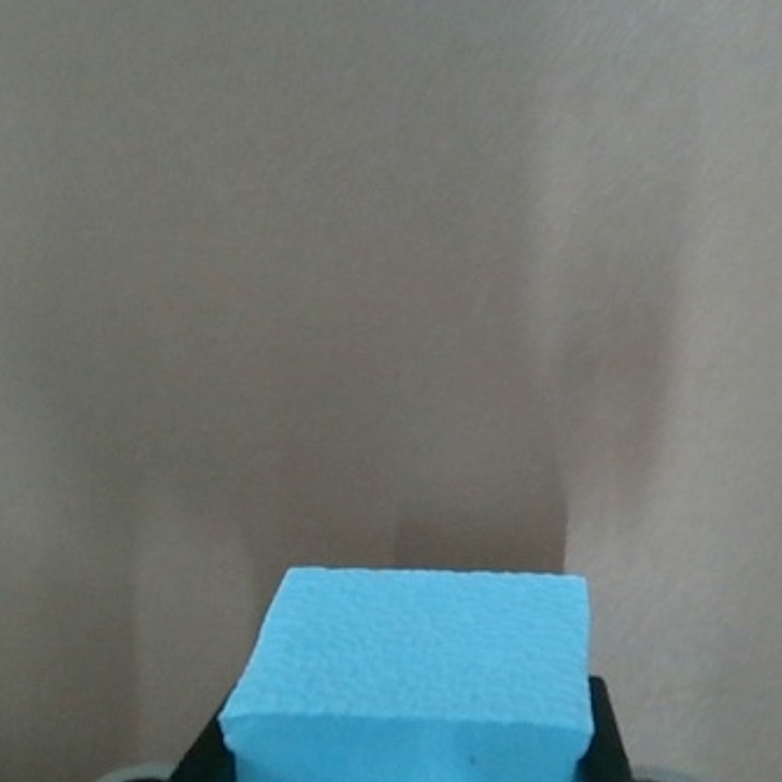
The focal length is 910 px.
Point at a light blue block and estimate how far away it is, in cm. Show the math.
Location: (408, 713)
Endpoints: (238, 766), (576, 766)
Apparent size = 576 - 238 = 338 px
Physical size ≈ 4.9 cm
Depth = focal length × physical size / apparent size = 910 × 4.9 / 338 = 13.2 cm
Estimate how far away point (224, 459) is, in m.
0.197
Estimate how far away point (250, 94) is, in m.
0.187
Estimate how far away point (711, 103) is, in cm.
18.6
